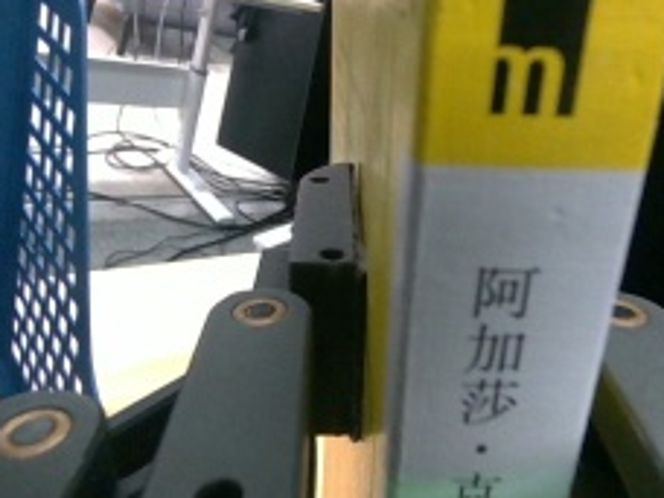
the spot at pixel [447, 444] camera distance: 2.4 inches.
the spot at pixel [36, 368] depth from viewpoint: 15.6 inches.
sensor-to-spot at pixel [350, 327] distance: 3.4 inches.
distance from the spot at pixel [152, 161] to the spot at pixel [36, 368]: 80.0 inches.
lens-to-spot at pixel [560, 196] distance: 2.0 inches.
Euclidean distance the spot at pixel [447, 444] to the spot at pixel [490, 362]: 0.4 inches.
